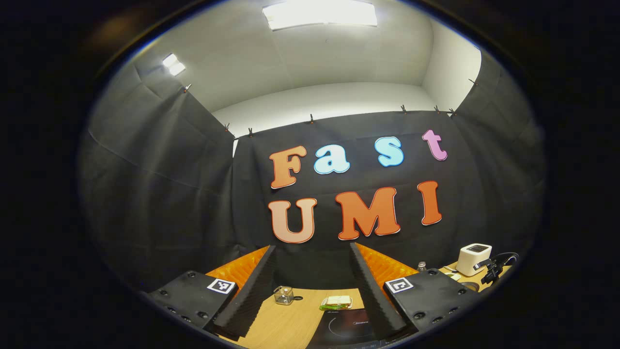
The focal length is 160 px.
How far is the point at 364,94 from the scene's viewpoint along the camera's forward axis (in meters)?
2.08

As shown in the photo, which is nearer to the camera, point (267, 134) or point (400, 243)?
point (400, 243)

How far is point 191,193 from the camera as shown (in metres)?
0.66

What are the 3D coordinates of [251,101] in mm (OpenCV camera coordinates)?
(-1085, -1579, 2451)

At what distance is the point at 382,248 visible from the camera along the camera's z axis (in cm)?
71.0

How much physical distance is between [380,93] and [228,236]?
9.515 feet

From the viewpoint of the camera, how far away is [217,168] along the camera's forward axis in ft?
3.11

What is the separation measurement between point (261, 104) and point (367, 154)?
7.344ft

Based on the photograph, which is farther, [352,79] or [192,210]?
[352,79]

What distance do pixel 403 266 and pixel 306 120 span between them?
4.362 ft

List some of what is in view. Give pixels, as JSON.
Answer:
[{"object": "cooktop", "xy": [346, 327]}]

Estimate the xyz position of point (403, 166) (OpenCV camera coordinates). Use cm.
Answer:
(59.1, -6.2, 83.6)

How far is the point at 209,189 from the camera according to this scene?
81.8cm

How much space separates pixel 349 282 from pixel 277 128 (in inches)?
54.74

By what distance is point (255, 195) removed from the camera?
1.02 m

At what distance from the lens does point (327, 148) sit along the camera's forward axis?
1.02 meters

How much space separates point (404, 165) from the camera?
0.84m

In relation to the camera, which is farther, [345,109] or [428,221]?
[345,109]
